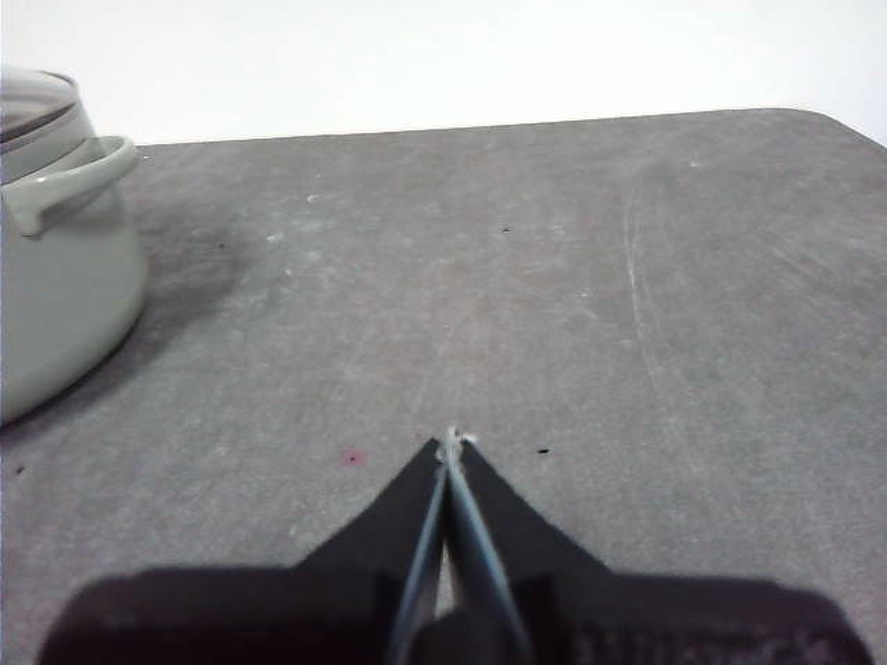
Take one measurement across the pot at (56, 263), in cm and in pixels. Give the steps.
Physical span ~ 17.3 cm
Edges: (74, 82), (74, 383)
Span in the image = 383 - 82 = 301 px
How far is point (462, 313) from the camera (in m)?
0.40
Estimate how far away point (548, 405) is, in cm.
31.9
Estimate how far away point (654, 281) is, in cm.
41.6
